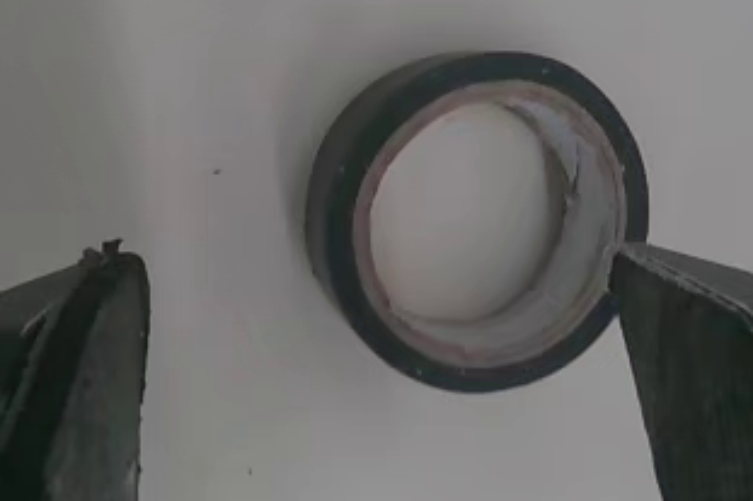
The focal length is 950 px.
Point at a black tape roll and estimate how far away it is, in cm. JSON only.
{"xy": [516, 344], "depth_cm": 14.6}
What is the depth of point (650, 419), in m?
0.095
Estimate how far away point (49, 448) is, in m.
0.065
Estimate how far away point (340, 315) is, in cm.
14.9
